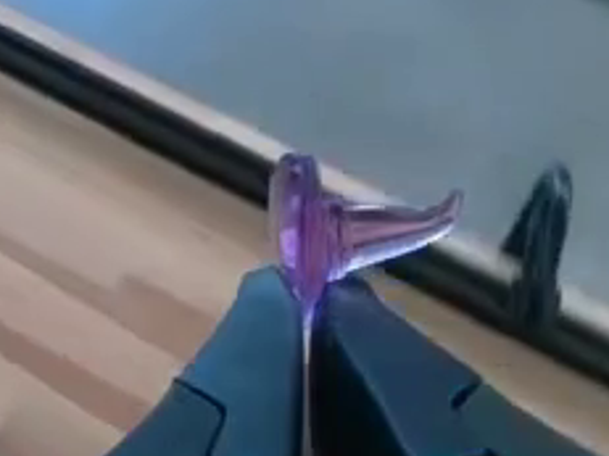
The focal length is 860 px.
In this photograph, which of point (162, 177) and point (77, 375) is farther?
point (162, 177)

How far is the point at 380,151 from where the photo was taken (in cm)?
158.7

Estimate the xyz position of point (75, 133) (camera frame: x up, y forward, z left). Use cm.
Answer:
(5.6, 48.9, 13.5)

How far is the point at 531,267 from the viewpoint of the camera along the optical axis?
0.43 m

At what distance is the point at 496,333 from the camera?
44.8 cm

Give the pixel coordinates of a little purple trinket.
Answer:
[328, 238]

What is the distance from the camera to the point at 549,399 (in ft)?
1.42

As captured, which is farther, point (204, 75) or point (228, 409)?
point (204, 75)

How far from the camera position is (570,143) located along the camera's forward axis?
1.63 metres

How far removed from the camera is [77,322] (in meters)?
0.43

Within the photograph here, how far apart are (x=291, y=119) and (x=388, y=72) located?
23.1cm

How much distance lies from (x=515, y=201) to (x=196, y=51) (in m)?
0.67

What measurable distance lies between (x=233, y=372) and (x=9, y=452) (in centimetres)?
35.7

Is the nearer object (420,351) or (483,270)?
(420,351)

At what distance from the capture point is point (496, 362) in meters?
0.44

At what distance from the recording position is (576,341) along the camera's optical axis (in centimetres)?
43.3

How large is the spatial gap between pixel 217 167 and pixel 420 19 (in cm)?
137.8

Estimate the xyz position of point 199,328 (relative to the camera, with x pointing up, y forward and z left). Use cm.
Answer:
(-5.0, 43.6, 5.4)
